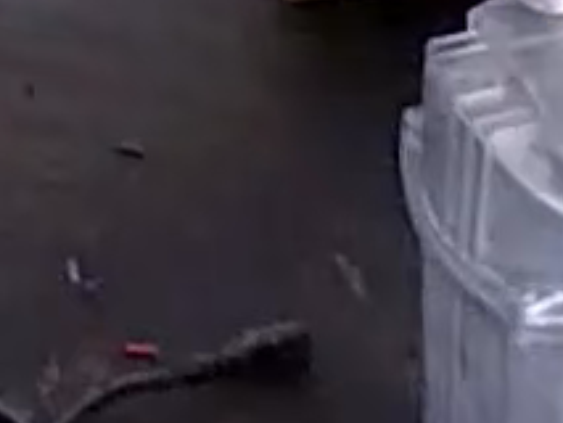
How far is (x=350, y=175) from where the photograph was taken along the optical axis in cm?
102.9

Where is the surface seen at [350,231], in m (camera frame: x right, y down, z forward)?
(0.040, 0.012, 1.010)

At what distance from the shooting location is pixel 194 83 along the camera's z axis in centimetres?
109.8

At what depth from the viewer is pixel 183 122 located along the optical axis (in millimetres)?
1079

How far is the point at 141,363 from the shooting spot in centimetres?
90.9

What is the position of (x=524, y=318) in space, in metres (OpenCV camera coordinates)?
(0.086, 0.038, 0.603)

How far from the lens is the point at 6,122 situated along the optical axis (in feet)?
3.650

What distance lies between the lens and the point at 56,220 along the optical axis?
1081 millimetres

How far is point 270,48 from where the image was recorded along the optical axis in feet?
3.603

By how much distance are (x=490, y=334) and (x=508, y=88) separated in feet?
0.309

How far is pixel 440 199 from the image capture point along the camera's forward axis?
2.033ft

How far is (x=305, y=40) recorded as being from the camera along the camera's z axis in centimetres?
110.1

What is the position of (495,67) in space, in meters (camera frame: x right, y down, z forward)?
(0.076, -0.051, 0.606)
